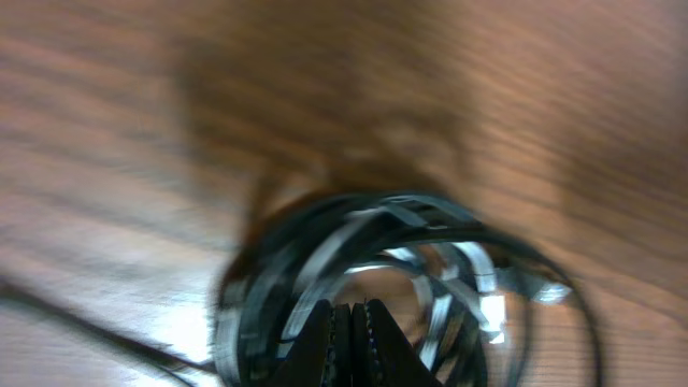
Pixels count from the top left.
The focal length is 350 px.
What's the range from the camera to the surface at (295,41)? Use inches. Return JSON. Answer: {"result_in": 4.7}
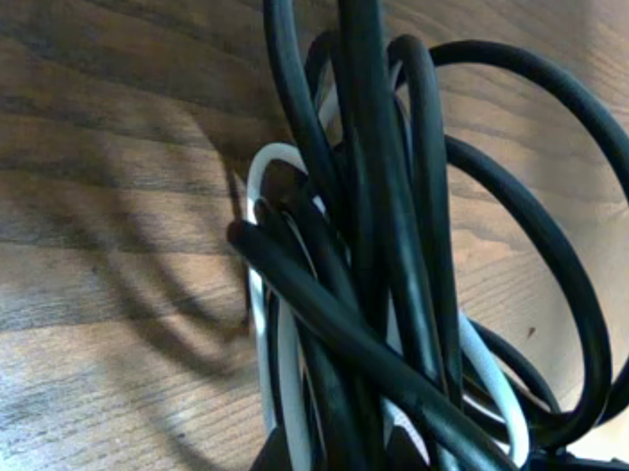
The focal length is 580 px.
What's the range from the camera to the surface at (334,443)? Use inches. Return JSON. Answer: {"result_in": 2.9}
